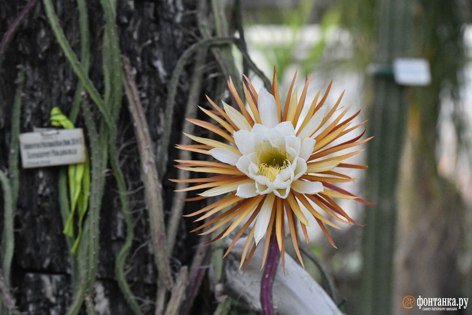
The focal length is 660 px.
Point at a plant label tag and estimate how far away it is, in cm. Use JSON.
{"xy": [52, 147], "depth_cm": 100.6}
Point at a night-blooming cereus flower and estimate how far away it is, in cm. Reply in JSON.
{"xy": [272, 165], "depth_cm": 75.4}
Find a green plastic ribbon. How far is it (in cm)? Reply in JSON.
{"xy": [74, 182], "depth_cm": 100.8}
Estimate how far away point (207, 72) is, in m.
1.07
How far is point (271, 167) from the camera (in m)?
0.75
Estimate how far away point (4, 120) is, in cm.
102.9
